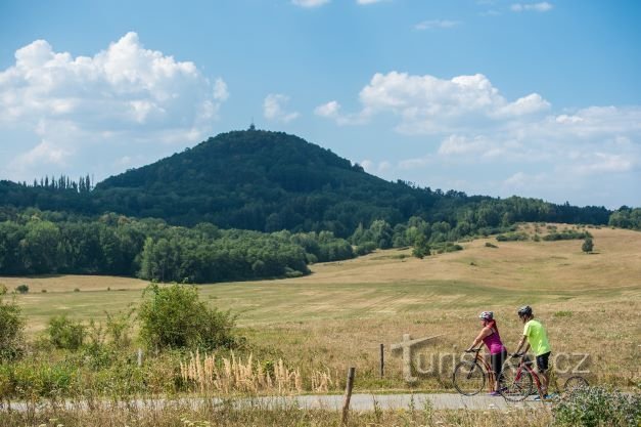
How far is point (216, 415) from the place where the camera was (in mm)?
11422

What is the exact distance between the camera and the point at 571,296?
258 ft

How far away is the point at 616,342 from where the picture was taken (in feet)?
90.9

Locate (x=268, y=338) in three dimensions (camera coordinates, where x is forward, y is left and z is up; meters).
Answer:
(34.16, 2.52, -6.03)

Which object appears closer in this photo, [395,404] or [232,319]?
[395,404]

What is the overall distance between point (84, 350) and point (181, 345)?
134 inches

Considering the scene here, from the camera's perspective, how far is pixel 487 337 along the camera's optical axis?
1595cm

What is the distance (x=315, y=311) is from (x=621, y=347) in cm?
4943

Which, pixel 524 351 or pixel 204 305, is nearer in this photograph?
pixel 524 351

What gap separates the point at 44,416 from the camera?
1171 centimetres

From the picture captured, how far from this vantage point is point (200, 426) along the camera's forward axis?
10.1m

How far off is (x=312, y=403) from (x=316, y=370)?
4.54 meters

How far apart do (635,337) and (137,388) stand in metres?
22.6

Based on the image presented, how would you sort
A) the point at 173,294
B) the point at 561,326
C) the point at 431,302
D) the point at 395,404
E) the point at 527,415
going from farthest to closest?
the point at 431,302 > the point at 561,326 > the point at 173,294 > the point at 395,404 > the point at 527,415

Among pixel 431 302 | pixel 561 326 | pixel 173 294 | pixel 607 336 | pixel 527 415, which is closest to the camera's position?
pixel 527 415

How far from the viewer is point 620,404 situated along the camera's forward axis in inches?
402

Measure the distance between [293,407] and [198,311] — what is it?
14061 millimetres

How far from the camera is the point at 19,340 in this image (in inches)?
1066

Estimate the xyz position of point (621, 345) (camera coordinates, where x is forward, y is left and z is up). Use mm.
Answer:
(26547, -11291, -4954)

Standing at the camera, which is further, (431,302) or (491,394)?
(431,302)

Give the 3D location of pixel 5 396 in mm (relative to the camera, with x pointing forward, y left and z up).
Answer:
(15633, 6966, -4048)

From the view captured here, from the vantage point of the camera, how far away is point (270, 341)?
105 ft

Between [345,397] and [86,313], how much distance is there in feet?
219
